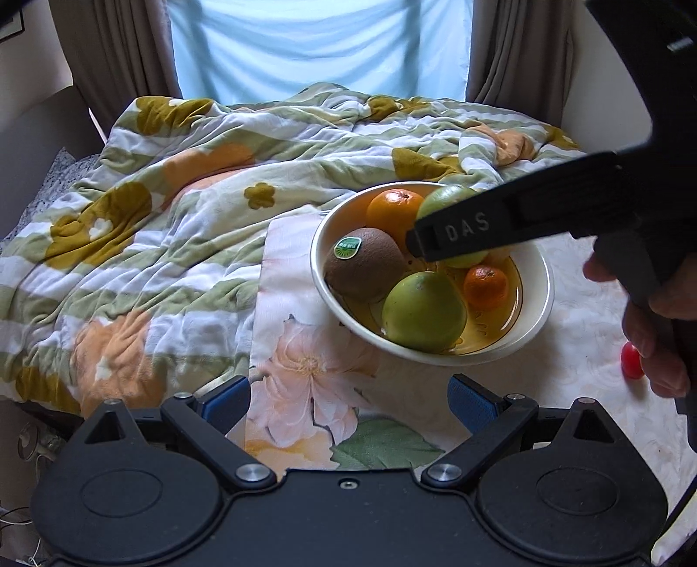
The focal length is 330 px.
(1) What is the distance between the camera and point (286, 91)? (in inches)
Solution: approx. 46.4 in
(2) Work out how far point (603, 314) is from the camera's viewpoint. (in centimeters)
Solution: approx. 23.7 cm
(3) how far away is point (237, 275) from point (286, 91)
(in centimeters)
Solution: approx. 110.6 cm
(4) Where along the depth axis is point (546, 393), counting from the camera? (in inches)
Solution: approx. 7.9 in
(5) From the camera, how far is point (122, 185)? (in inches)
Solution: approx. 24.4 in
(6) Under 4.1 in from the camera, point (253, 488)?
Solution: yes
